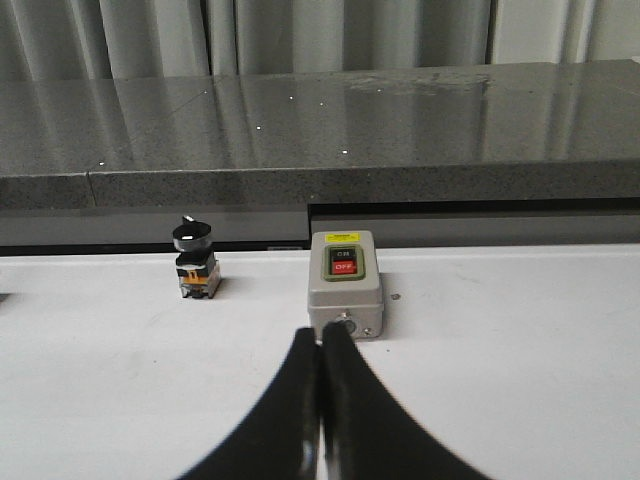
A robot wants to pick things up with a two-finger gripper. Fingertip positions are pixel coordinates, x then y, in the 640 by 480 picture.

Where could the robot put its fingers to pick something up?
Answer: [[298, 287], [388, 284]]

